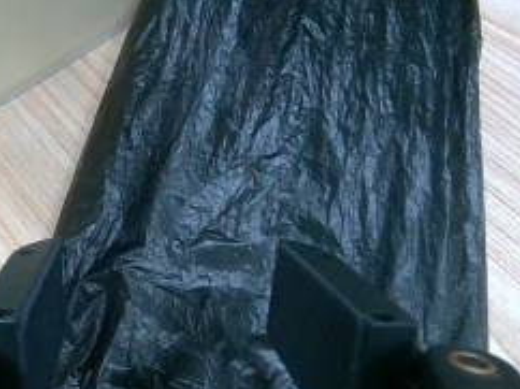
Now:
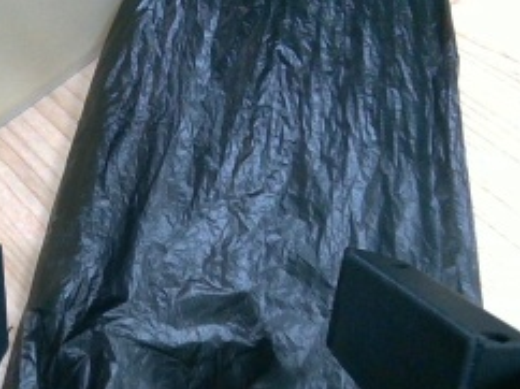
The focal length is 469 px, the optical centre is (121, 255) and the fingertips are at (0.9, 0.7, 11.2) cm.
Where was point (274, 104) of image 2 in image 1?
[295, 74]
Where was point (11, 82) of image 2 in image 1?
[48, 42]
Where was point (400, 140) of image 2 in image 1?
[417, 113]
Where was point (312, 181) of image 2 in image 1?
[327, 147]
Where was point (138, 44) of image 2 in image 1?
[168, 9]
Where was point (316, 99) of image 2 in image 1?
[337, 71]
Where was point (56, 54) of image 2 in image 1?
[91, 18]
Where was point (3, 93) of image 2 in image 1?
[39, 52]
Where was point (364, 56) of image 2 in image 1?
[386, 34]
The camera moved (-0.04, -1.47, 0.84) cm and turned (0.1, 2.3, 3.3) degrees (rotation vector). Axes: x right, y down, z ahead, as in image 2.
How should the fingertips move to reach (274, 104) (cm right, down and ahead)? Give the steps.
In image 1: (295, 74)
Lens distortion: small
Corrected for the turn = (295, 74) rotated by (-0.1, -2.3, -3.3) degrees = (263, 68)
Parallax in y = 68 - 104 = -36 px
Pixels from centre = 68 - 255 = -187 px
Depth = (focal length * move down - pixels from centre * move ahead) / parallax = (469 * (-1.47) - (-187) * 0.84) / (-36) = (-689.43 - (-157.08)) / (-36) = -532.35 / (-36) = 14.8 cm
Right of the camera = (x - centre x) * depth / focal length = (274 - 121) * 14.8 / 469 = 4.8 cm
Down from the camera = (y - centre y) * depth / focal length = (104 - 255) * 14.8 / 469 = -4.8 cm
Offset = (right, down, depth) - fingertips = (4.8, -4.8, 14.8) - (0.9, 0.7, 11.2) = (3.9, -5.5, 3.6) cm
Would closing now pinch that exact spot? no
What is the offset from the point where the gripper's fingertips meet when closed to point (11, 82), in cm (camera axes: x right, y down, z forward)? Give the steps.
In image 1: (48, 42)
Lens distortion: small
Corrected for the turn = (48, 42) rotated by (-0.1, -2.3, -3.3) degrees = (16, 46)
Parallax in y = 46 - 82 = -36 px
Pixels from centre = 46 - 255 = -209 px
Depth = (focal length * move down - pixels from centre * move ahead) / parallax = (469 * (-1.47) - (-209) * 0.84) / (-36) = (-689.43 - (-175.56)) / (-36) = -513.87 / (-36) = 14.3 cm
Right of the camera = (x - centre x) * depth / focal length = (11 - 121) * 14.3 / 469 = -3.4 cm
Down from the camera = (y - centre y) * depth / focal length = (82 - 255) * 14.3 / 469 = -5.3 cm
Offset = (right, down, depth) - fingertips = (-3.4, -5.3, 14.3) - (0.9, 0.7, 11.2) = (-4.3, -6.0, 3.1) cm
Would closing now pinch that exact spot? no
